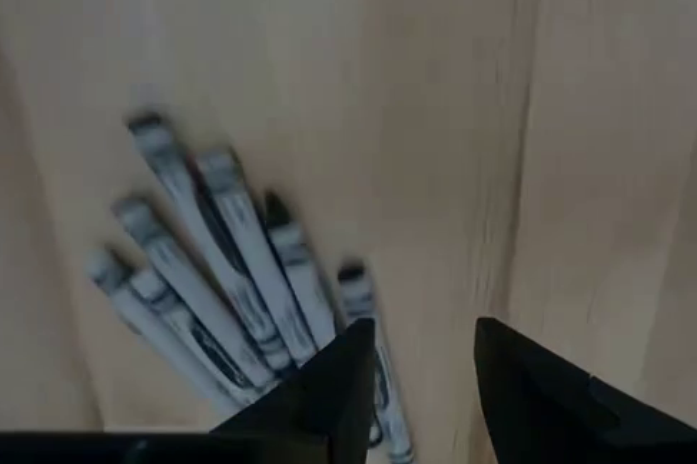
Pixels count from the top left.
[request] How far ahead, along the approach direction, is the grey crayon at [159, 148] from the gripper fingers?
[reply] Around 2.6 cm.
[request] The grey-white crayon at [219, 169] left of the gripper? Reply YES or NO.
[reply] YES.
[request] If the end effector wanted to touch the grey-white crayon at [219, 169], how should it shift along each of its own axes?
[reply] Left: 5.4 cm, up: 3.3 cm and forward: 2.7 cm.
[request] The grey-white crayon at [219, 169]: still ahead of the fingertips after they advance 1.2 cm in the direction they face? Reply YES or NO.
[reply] YES.
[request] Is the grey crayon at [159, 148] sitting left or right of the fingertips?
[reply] Left.
